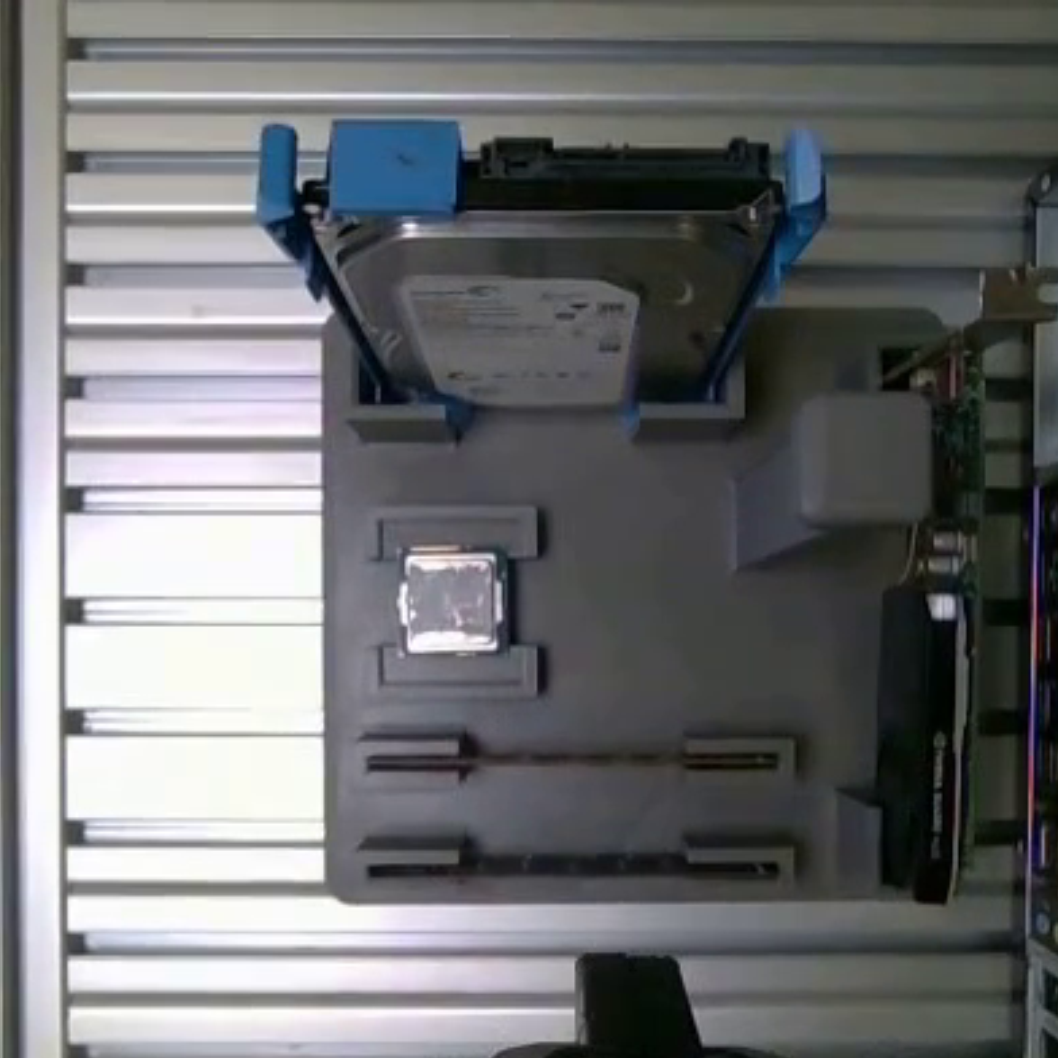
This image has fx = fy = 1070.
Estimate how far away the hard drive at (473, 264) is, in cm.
24.4
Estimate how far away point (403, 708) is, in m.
0.363
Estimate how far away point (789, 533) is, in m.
0.275
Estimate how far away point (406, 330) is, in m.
0.283
